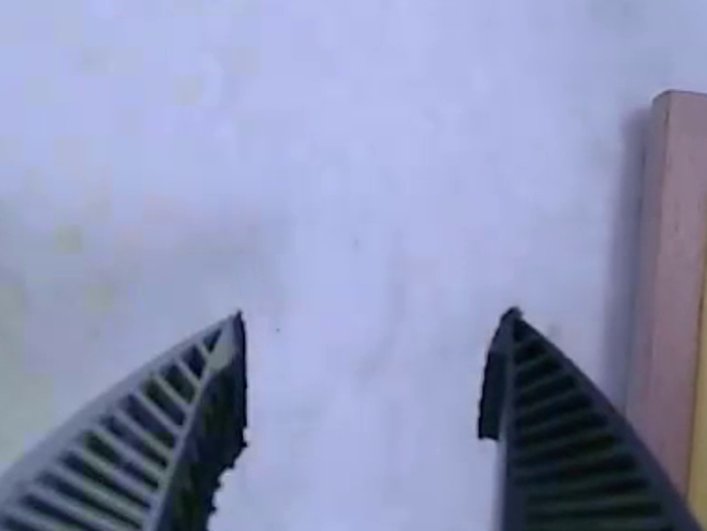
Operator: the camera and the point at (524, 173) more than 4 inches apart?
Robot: Yes
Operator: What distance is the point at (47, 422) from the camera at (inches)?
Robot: 6.3 inches
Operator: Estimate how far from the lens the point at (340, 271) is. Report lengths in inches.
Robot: 6.6 inches
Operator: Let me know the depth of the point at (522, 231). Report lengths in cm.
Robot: 17.3 centimeters
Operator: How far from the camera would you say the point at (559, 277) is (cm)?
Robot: 17.4 centimeters
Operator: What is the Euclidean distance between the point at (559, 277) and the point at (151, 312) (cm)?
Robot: 8.1 centimeters
